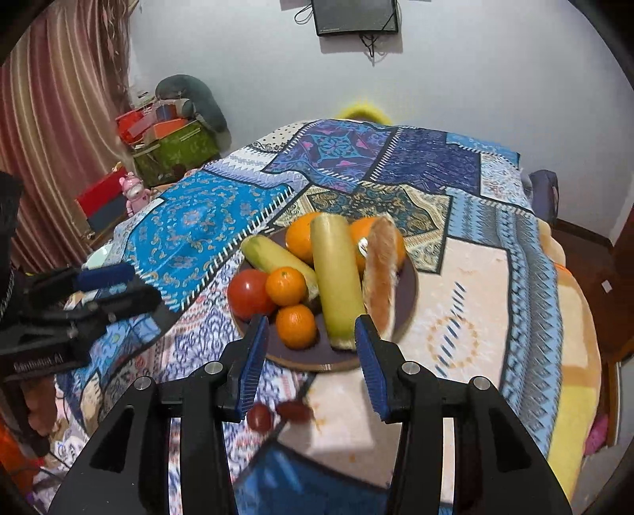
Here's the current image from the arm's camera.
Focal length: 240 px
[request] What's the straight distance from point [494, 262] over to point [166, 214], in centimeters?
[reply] Approx. 49.2 cm.
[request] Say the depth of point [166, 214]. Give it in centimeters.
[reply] Approx. 35.8 cm.
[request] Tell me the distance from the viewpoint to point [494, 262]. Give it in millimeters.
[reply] Approx. 241 mm.
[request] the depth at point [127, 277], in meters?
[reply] Approx. 0.160 m.
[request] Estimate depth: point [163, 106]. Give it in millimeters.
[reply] Approx. 1073 mm.
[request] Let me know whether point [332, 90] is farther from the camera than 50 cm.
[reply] Yes.
